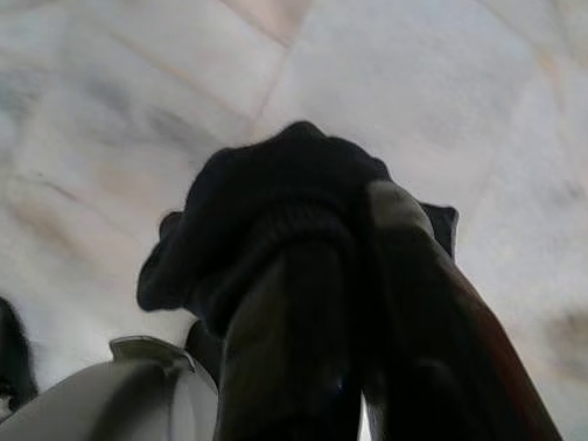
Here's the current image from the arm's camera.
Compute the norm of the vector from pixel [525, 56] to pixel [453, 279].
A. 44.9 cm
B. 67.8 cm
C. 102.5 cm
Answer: B
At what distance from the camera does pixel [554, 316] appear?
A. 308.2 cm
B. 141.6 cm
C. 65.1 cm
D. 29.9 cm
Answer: C
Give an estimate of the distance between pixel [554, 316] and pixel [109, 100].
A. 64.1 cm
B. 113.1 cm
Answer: A
